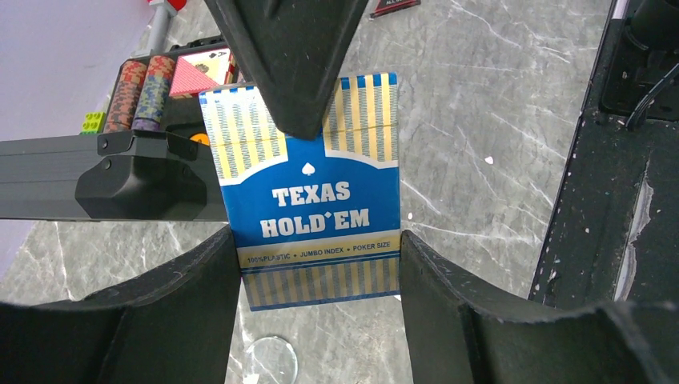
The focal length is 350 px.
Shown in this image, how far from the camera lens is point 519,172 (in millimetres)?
368

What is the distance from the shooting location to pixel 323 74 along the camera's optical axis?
0.334 feet

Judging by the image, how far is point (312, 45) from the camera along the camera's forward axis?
99mm

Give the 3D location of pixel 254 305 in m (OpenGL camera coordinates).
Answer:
(-0.035, -0.046, -0.143)

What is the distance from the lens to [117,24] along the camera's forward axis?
1.936 ft

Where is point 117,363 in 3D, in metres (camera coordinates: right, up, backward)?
(-0.039, -0.030, -0.059)

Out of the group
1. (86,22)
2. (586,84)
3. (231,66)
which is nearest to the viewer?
(586,84)

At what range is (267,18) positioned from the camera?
0.309 ft

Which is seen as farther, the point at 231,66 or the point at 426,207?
the point at 231,66

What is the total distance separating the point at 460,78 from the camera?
42.1 centimetres

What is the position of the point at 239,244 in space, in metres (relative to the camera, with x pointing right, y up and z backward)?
(-0.038, -0.019, -0.130)

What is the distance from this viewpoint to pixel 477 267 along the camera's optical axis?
352mm

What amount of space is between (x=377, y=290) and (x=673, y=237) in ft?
1.085

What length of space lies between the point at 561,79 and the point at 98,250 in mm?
649

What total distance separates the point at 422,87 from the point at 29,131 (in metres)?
0.591

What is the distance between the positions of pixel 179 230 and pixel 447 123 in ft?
1.234

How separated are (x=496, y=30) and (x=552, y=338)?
473 mm

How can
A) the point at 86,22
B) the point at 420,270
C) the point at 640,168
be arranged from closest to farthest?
the point at 420,270 → the point at 640,168 → the point at 86,22

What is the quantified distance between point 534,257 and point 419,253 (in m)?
0.287

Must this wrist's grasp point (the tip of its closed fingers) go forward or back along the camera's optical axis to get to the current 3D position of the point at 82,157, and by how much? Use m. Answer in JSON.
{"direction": "forward", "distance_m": 0.043}

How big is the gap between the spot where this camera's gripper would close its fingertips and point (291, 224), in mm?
24

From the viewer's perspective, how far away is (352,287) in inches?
5.60

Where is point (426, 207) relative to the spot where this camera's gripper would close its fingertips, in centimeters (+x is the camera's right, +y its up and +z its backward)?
(10.4, 0.2, -23.6)

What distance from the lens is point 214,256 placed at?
0.107 meters

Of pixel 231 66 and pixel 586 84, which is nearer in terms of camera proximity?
pixel 586 84

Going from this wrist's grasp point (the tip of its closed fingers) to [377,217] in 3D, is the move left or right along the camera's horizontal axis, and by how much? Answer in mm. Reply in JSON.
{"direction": "right", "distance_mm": 21}
